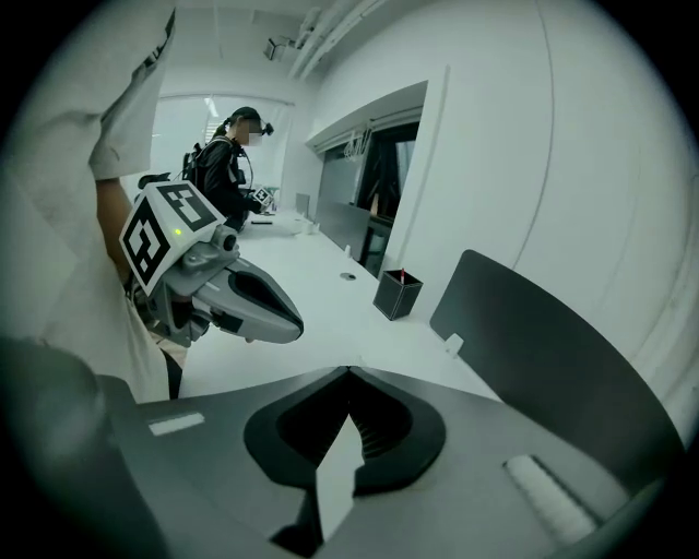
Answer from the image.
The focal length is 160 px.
The camera is separated from the spot at (200, 276) by 10.9 centimetres.
The distance from the camera to the spot at (414, 207) is 65.5 centimetres.
The segment joining the spot at (200, 276) and the spot at (275, 218) has a length of 138.6 centimetres.
The distance from the camera to the spot at (495, 331) is 26.8 centimetres.
